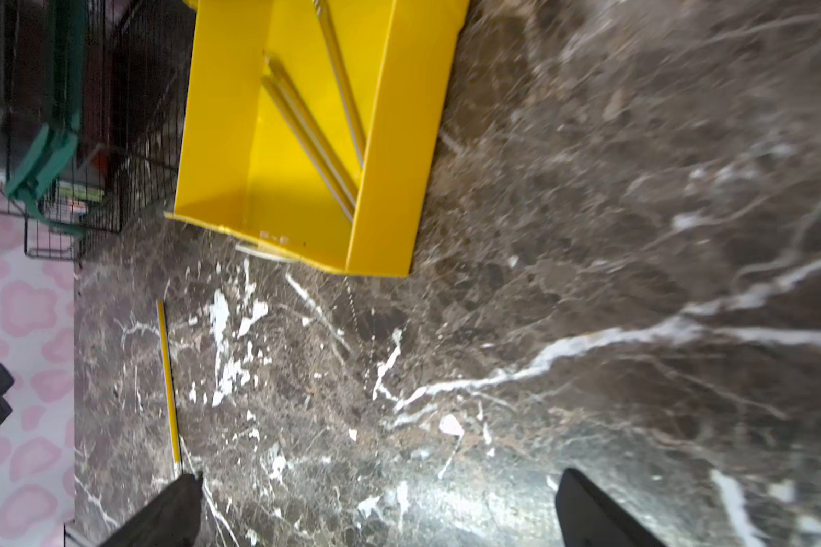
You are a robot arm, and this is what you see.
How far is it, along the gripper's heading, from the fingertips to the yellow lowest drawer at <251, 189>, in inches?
9.8 in along the approach axis.
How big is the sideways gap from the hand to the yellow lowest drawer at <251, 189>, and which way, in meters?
From here, 0.107 m left.
